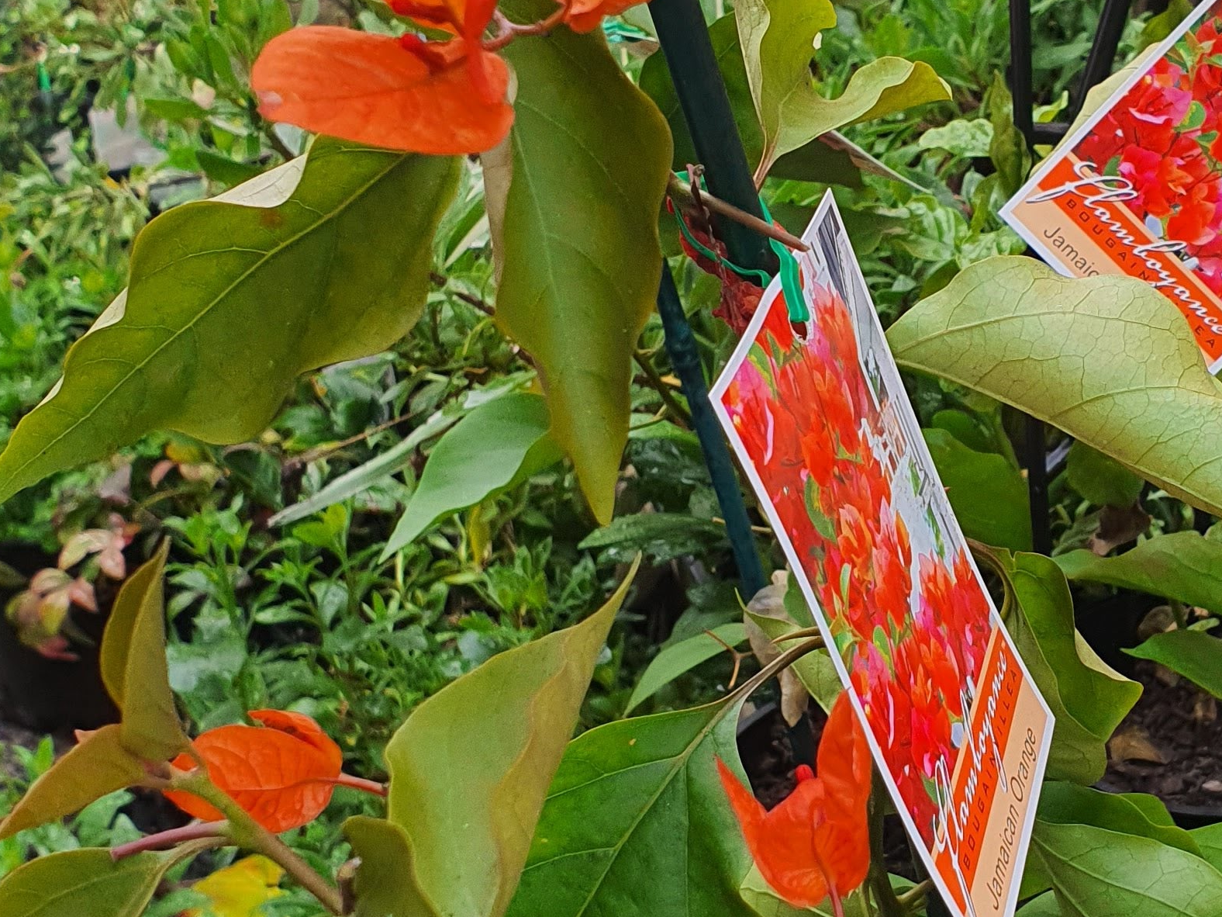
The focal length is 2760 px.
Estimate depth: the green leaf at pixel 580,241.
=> Approximately 47.9 centimetres.
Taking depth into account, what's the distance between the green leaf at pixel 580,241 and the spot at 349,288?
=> Approximately 6.1 centimetres.
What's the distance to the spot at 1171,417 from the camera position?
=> Approximately 58.7 centimetres.
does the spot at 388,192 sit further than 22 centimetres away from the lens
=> Yes.
